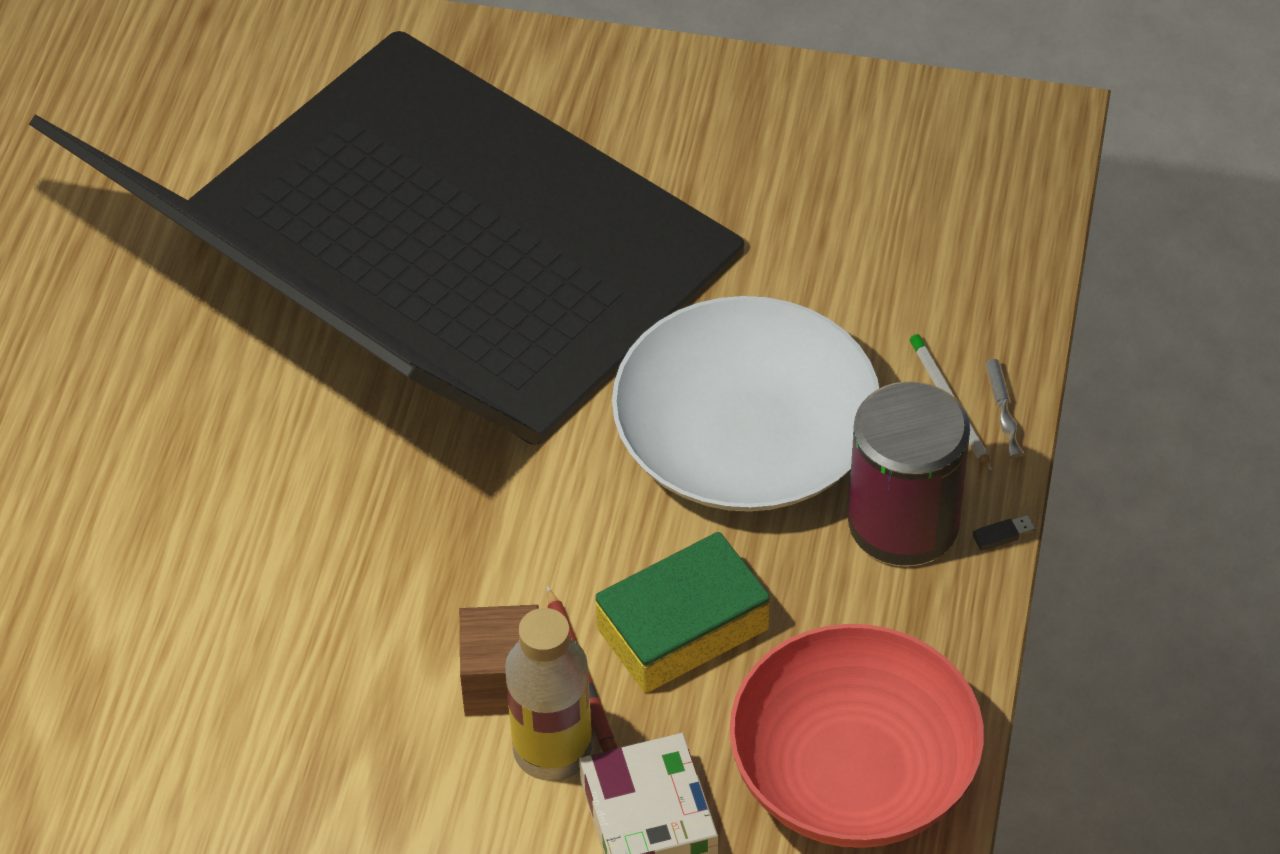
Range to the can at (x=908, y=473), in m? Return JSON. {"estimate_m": 1.96}
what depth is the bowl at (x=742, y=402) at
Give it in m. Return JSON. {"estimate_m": 2.13}
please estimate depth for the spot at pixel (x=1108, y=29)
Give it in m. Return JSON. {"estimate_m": 3.42}
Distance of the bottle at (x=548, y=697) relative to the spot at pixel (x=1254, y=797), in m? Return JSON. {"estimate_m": 1.15}
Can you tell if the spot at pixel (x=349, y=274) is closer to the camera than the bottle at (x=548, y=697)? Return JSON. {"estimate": false}
